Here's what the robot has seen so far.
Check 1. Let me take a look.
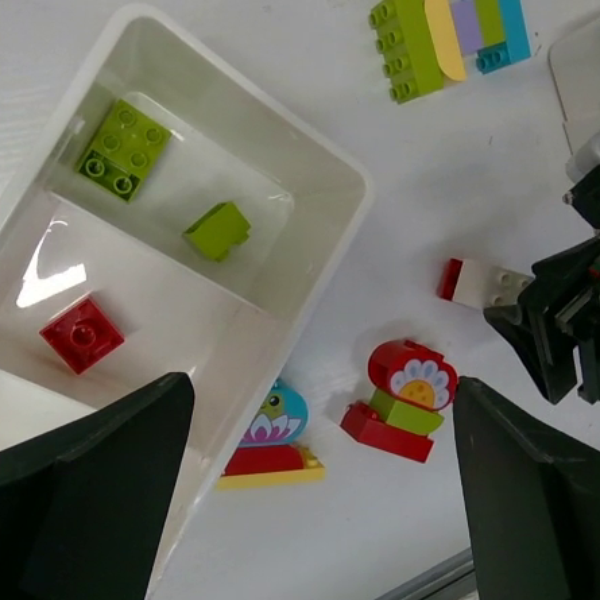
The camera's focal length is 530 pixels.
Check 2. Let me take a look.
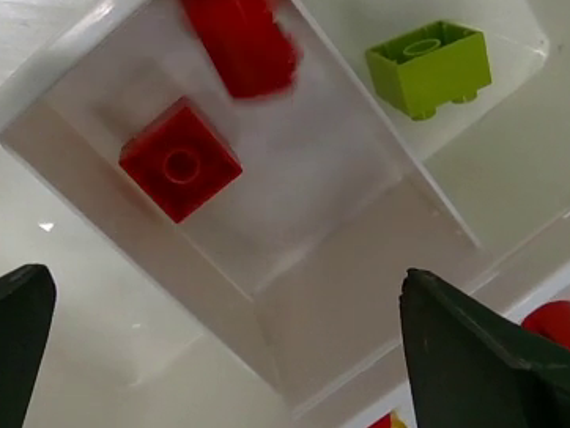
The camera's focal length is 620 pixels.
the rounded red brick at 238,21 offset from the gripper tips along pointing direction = 8.7 cm.
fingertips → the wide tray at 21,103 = 6.1 cm.
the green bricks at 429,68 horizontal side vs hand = Right.
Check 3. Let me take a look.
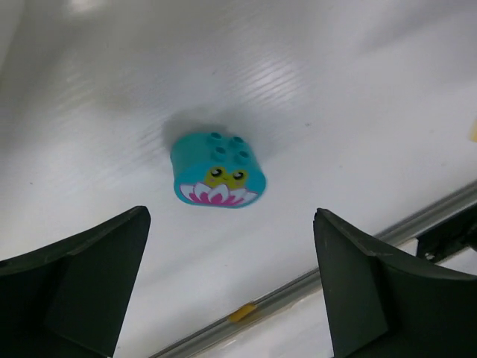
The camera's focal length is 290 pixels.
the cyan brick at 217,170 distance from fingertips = 4.6 cm.
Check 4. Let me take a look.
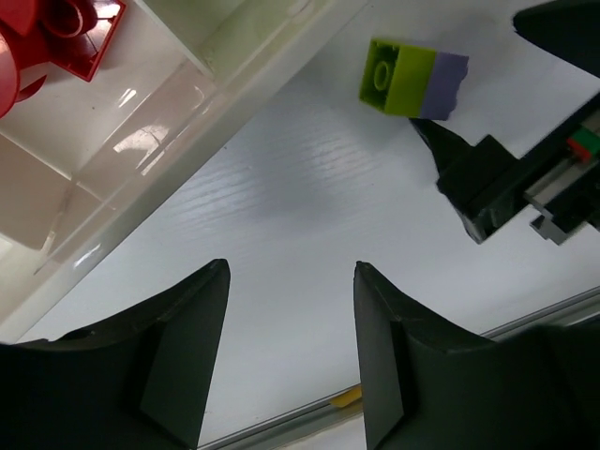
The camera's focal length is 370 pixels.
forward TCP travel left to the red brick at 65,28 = 6.0 cm.
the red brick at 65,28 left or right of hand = Left.
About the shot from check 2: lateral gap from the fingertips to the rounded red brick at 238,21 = Right: 0.4 cm.
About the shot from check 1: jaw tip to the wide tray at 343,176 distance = 16.5 cm.
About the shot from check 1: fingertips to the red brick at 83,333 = 20.1 cm.
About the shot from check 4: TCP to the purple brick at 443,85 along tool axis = 8.6 cm.
